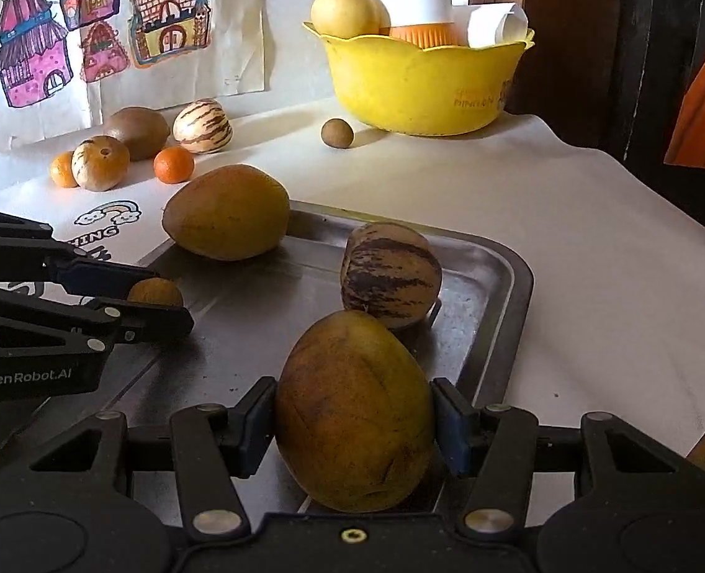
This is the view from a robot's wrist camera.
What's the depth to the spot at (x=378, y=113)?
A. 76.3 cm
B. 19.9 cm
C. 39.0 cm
C
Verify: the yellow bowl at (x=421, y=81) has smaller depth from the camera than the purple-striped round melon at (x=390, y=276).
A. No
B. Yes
A
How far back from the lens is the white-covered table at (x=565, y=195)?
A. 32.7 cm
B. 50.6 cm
A
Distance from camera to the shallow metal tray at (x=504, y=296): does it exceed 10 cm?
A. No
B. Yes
B
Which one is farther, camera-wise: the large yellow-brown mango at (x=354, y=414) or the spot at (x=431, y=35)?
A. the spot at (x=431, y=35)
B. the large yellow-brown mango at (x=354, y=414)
A
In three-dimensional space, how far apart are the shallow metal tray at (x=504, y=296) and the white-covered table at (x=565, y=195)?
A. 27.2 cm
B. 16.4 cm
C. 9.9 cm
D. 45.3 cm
B
